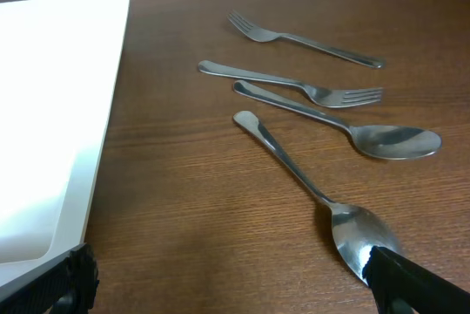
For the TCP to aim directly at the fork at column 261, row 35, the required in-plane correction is 0.036m right and 0.062m up.
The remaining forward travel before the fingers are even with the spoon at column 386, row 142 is 0.146m.
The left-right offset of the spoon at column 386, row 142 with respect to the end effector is 0.129m right.
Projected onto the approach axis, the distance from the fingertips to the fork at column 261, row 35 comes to 0.305m.
